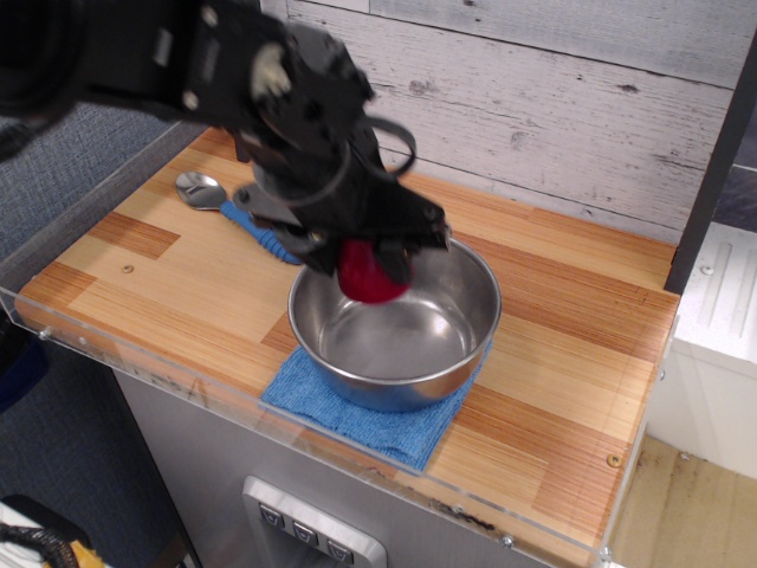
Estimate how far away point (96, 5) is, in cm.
14.5
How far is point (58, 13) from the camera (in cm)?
14.2
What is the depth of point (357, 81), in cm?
25.7
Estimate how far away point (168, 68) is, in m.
0.19
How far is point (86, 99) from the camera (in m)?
0.17
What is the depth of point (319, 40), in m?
0.26
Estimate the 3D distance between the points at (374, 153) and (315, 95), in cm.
9.3
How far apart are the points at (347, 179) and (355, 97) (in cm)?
4.5
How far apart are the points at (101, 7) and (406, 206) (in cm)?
18.3
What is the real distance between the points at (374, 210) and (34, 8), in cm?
18.8
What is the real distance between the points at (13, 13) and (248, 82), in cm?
7.6
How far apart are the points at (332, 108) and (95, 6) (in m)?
0.11
